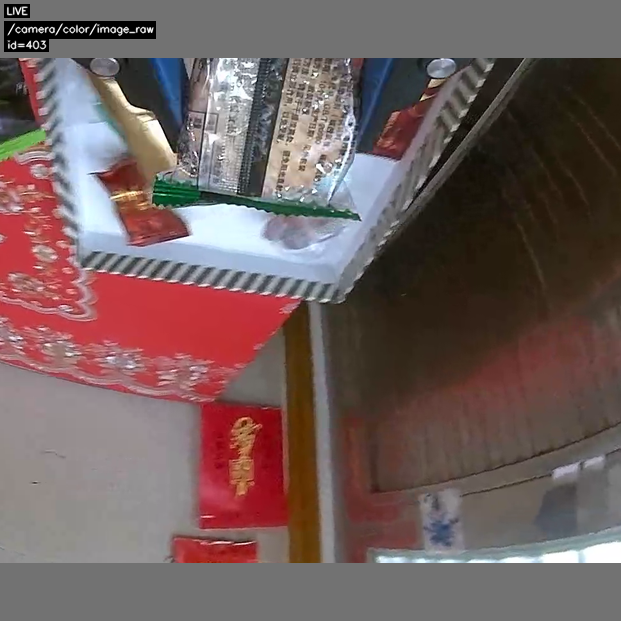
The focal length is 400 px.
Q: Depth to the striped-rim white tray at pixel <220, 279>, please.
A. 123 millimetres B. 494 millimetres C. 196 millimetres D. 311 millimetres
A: D.
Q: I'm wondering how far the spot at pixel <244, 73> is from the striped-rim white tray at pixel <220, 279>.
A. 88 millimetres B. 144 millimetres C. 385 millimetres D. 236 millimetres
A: D.
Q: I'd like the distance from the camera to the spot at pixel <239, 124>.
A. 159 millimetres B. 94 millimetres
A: B.
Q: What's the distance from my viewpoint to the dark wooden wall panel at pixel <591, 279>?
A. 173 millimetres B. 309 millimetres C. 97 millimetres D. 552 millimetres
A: B.
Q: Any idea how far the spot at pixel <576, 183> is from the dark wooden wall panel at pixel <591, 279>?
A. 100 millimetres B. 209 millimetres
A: A.
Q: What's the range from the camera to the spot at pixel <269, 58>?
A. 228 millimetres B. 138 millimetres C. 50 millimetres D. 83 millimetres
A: D.
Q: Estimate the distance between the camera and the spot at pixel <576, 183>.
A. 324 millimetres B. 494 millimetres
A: A.
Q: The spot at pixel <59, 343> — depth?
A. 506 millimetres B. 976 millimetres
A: A.
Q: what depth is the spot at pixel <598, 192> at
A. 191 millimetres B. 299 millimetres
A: B.
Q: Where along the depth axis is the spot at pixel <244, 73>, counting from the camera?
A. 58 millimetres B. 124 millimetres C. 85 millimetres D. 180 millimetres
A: C.
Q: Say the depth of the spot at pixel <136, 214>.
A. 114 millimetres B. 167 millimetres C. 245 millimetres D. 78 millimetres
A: C.
